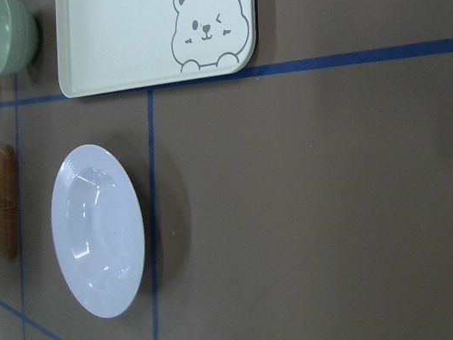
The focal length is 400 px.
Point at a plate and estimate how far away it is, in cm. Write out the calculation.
Position in the image: (96, 214)
Edges: (87, 144), (108, 317)
Span in pixels = √((108 − 87)² + (317 − 144)²) = 174 px
Actual span ≈ 21.7 cm
Distance from the camera = focal length × actual span ÷ span in pixels = 400 × 21.7 ÷ 174 = 49.9 cm
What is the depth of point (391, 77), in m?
0.309
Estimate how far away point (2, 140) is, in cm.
77.4
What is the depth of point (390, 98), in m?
0.310
